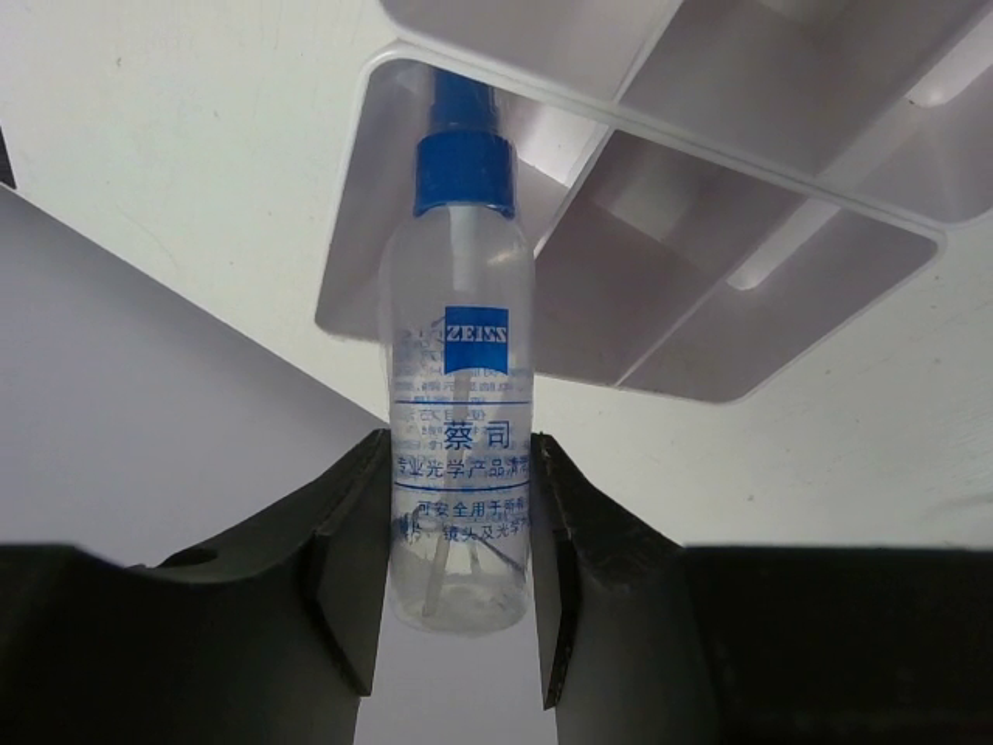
- side offset the white six-compartment tray seen at (730, 187): 102 millimetres right.
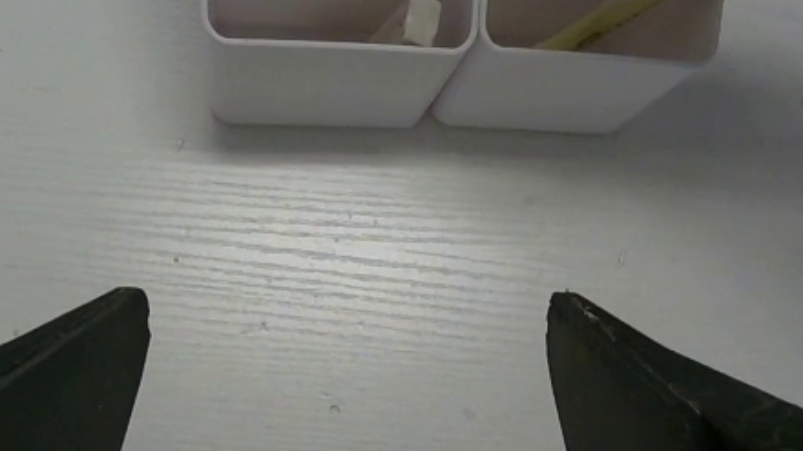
- side offset the beige eraser seen at (411, 20): 19 millimetres right.
